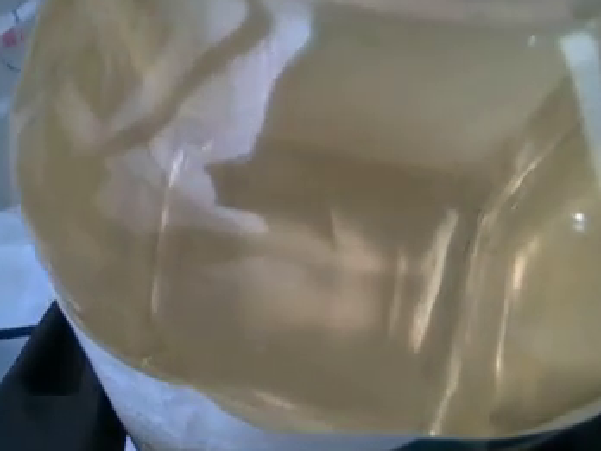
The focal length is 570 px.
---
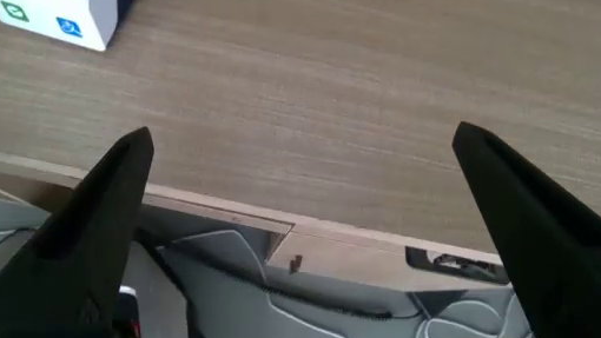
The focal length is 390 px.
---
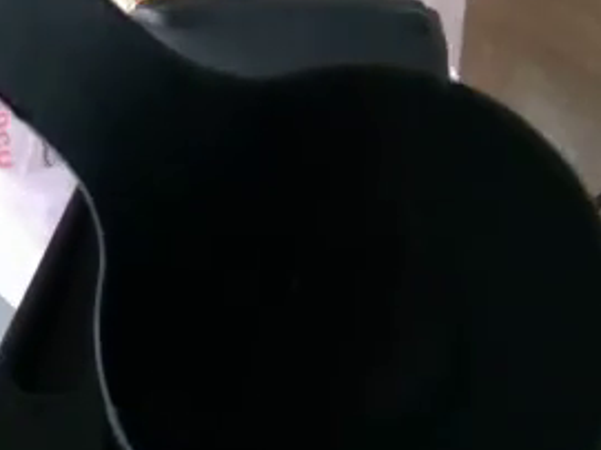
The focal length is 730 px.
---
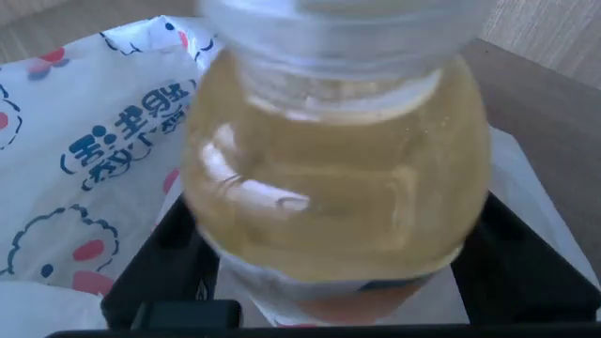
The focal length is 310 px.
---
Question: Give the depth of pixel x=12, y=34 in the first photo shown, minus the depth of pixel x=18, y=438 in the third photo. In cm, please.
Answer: 26.2 centimeters.

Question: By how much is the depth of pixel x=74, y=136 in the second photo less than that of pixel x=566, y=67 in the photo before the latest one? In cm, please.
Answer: 5.9 centimeters.

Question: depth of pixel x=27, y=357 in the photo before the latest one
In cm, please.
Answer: 8.2 centimeters.

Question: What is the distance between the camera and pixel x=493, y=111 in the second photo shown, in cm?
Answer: 36.4 centimeters.

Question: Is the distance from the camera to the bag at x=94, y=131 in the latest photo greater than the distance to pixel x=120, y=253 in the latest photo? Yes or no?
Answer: Yes.

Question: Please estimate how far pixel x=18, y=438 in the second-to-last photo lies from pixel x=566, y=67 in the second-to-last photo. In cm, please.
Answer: 32.2 centimeters.

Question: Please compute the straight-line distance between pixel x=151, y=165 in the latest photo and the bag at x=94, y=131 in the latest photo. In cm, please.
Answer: 4.6 centimeters.

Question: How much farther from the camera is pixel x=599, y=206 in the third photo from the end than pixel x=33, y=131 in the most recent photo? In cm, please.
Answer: 17.3 centimeters.

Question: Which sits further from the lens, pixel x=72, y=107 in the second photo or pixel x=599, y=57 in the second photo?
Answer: Pixel x=599, y=57 in the second photo.

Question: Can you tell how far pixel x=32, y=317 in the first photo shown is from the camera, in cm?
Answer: 21.4 centimeters.

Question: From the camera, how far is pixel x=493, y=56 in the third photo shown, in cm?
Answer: 36.0 centimeters.

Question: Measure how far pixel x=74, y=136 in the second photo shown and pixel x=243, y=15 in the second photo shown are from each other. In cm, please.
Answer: 18.2 centimeters.

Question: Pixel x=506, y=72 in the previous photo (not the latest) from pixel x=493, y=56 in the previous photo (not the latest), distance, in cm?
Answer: 1.1 centimeters.

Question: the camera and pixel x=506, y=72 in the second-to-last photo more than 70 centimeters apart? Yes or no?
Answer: No.

